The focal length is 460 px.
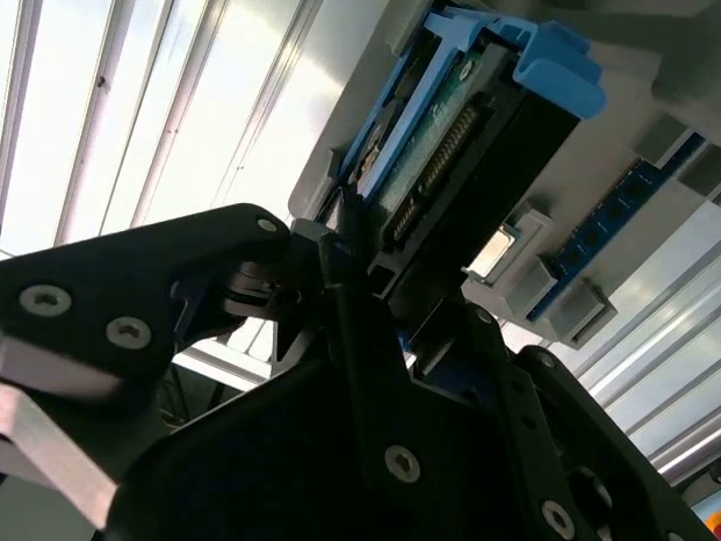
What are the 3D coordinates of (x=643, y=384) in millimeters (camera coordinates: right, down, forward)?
(213, 86, 346)

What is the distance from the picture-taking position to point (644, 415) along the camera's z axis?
1.188 feet

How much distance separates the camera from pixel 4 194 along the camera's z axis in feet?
0.906

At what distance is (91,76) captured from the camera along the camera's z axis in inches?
9.41

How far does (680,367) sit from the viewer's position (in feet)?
1.103

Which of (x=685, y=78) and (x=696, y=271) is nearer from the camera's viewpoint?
(x=685, y=78)

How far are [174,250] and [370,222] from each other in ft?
0.198

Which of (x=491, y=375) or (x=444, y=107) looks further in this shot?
(x=444, y=107)

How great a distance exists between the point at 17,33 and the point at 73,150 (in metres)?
0.061

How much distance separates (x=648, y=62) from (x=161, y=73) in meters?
0.221

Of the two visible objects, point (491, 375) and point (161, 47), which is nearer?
point (491, 375)

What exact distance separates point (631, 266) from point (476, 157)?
9.48 inches

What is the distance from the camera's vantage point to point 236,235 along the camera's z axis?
0.323 feet

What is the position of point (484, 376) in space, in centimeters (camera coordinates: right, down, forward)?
(2.7, 2.3, 9.9)

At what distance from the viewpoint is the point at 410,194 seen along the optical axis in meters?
0.107

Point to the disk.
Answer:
(449, 142)

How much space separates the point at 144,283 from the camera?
0.077 m

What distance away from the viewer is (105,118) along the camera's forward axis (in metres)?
0.251
